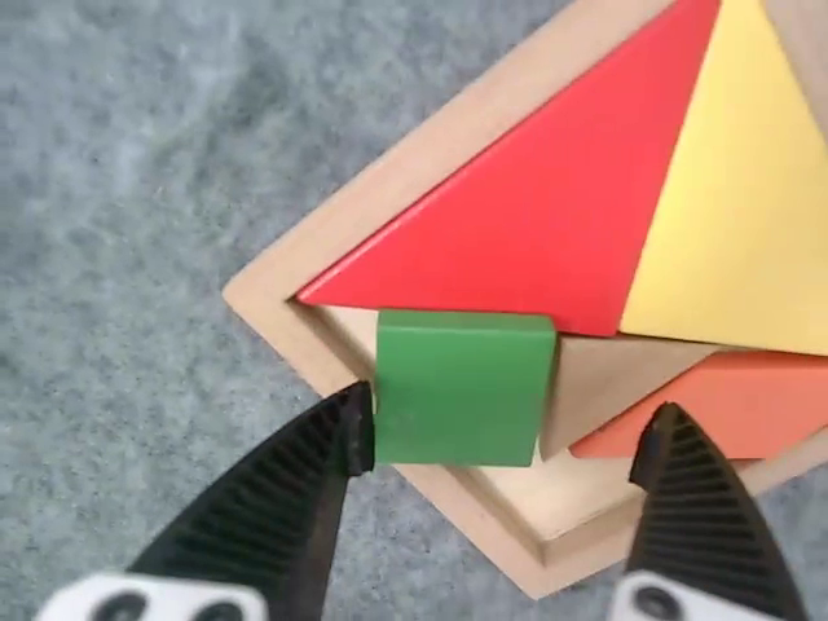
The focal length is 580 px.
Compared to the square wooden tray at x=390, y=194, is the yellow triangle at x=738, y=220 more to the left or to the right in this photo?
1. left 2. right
2. right
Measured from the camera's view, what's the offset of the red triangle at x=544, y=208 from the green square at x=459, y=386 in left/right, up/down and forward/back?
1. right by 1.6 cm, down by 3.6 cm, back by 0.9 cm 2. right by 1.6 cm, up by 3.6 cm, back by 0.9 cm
2. right by 1.6 cm, up by 3.6 cm, back by 0.9 cm
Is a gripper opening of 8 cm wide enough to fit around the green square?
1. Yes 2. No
1. Yes
